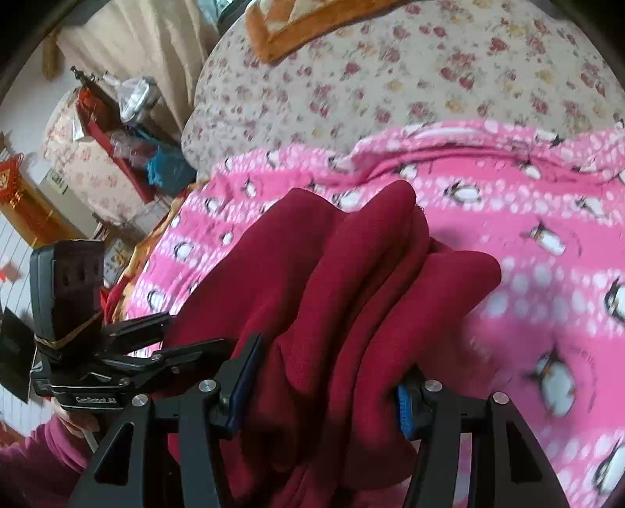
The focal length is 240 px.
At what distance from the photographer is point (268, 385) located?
95 mm

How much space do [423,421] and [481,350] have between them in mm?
104

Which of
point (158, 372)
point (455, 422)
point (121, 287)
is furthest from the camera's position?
point (121, 287)

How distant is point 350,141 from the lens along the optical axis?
36.9cm

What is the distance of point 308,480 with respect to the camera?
3.30 inches

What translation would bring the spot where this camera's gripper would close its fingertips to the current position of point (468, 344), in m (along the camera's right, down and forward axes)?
(0.108, 0.011, 0.012)

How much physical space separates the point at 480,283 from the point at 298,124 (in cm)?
47.0

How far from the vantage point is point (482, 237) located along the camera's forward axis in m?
0.20

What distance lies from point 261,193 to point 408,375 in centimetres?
52.3

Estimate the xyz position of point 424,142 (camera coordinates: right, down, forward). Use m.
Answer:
(0.145, -0.179, 0.260)

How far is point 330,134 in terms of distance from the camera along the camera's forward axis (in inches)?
15.18

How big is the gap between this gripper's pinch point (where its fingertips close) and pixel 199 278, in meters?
0.44

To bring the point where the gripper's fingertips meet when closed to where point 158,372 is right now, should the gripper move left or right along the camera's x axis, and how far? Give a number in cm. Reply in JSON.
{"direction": "left", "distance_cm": 9.2}

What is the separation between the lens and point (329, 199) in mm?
395

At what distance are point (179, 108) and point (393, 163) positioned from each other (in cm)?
87.9

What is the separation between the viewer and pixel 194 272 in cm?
50.5

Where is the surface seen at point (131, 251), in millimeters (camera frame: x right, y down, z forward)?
(-1169, -160, 1204)

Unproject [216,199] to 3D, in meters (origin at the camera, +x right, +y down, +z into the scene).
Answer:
(-0.252, -0.198, 0.561)

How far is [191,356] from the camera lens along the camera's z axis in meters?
0.13

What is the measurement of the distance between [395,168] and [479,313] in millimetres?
265

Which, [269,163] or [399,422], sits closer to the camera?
[399,422]

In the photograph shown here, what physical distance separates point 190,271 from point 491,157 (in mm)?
607

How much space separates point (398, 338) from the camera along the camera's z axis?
9.0 centimetres

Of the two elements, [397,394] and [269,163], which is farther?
[269,163]

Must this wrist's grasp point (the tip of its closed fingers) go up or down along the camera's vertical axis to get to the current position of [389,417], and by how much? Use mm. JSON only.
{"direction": "down", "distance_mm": 20}

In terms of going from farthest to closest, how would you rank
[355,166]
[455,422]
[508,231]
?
[355,166]
[508,231]
[455,422]

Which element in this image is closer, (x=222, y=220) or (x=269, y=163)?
(x=269, y=163)
